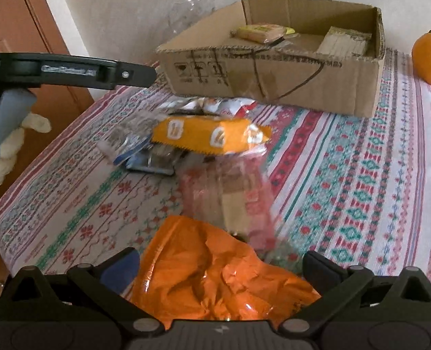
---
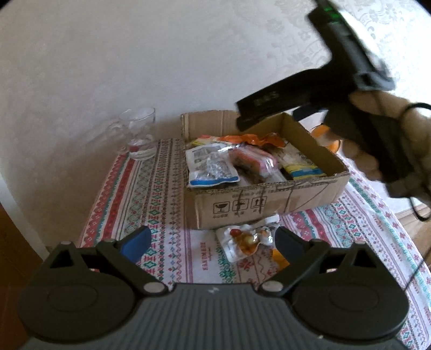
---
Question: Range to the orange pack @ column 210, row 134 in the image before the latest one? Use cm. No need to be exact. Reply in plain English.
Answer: The orange pack @ column 210, row 134 in the image before the latest one lies at roughly 17 centimetres from the camera.

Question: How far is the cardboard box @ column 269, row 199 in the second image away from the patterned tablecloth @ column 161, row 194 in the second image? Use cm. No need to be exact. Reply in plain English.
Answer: The cardboard box @ column 269, row 199 in the second image and the patterned tablecloth @ column 161, row 194 in the second image sit about 17 centimetres from each other.

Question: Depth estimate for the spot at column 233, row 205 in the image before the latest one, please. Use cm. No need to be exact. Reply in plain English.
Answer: The picture puts the spot at column 233, row 205 in the image before the latest one at a depth of 16 centimetres.

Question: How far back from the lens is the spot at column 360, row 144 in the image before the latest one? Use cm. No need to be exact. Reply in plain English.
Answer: The z-distance from the camera to the spot at column 360, row 144 in the image before the latest one is 20 centimetres.

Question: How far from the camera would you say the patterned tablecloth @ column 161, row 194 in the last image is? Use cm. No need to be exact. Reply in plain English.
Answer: The estimated depth of the patterned tablecloth @ column 161, row 194 in the last image from the camera is 32 centimetres.

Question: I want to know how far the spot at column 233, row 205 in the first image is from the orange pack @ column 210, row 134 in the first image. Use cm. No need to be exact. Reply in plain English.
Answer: The spot at column 233, row 205 in the first image and the orange pack @ column 210, row 134 in the first image are 5 centimetres apart.

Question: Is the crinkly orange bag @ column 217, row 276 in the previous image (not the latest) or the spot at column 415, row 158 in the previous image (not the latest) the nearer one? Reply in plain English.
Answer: Checking the crinkly orange bag @ column 217, row 276 in the previous image (not the latest) against the spot at column 415, row 158 in the previous image (not the latest), the one with less depth is the crinkly orange bag @ column 217, row 276 in the previous image (not the latest).

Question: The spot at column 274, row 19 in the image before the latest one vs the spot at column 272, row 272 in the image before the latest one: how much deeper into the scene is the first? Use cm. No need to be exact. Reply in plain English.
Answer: The depth gap between the spot at column 272, row 272 in the image before the latest one and the farther spot at column 274, row 19 in the image before the latest one is 27 centimetres.

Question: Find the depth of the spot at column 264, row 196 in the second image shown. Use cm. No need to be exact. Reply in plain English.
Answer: The z-distance from the camera to the spot at column 264, row 196 in the second image shown is 24 centimetres.

